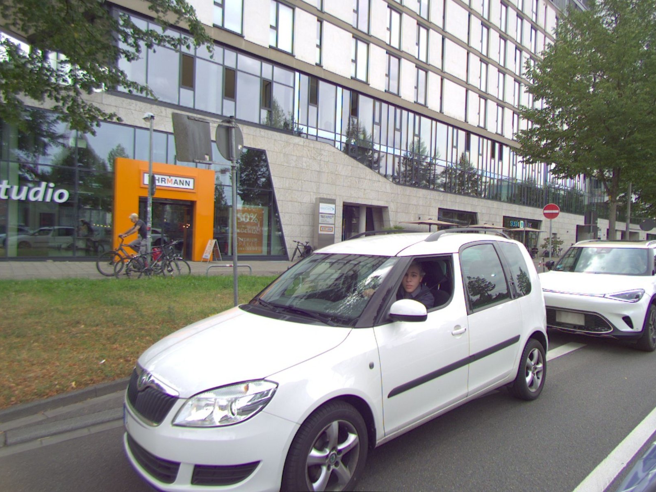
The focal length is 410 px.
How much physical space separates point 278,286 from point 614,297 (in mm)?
4992

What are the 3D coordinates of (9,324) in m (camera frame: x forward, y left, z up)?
(5.89, 4.49, -1.06)

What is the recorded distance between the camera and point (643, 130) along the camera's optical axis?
1438 centimetres

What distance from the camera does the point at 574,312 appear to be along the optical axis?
602 centimetres

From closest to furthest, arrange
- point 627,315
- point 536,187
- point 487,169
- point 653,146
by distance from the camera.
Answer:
point 627,315, point 653,146, point 487,169, point 536,187

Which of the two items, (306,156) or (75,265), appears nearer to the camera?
(75,265)

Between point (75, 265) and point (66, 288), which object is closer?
point (66, 288)

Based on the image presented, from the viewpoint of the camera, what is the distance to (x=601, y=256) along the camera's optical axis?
7.77 meters

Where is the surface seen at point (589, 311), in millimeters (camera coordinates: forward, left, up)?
(5866, -3837, -926)

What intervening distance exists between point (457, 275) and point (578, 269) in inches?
189

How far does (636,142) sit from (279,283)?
49.4 ft

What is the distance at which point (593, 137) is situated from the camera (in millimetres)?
14177

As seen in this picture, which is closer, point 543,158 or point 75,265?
point 75,265

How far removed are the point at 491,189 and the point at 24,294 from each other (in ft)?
112

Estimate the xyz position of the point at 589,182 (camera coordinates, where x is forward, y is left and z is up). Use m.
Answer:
(55.43, -36.38, 8.46)

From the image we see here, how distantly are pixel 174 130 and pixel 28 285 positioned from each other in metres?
6.50

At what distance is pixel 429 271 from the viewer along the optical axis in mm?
3594

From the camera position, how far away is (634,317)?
18.5ft

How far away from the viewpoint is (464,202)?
105ft

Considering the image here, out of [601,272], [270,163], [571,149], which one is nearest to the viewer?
[601,272]

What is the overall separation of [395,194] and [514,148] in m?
8.98

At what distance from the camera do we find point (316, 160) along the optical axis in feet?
74.6

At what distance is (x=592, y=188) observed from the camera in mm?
55241
